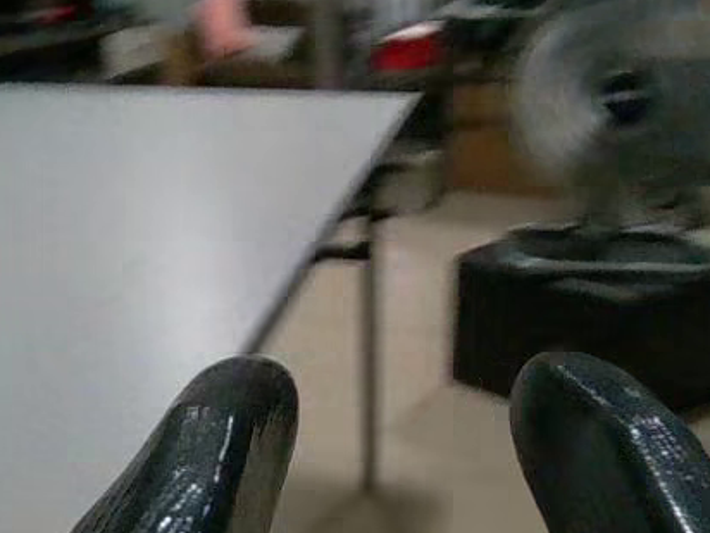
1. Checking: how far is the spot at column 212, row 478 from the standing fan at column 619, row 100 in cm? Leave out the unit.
130.1
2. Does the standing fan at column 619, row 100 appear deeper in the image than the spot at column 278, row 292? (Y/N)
Y
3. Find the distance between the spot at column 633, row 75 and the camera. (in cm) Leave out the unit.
122.0
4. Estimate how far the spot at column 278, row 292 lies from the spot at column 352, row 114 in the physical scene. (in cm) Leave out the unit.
49.9
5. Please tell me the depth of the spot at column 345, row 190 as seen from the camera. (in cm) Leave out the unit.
54.8
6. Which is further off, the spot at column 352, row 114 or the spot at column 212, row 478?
spot at column 352, row 114
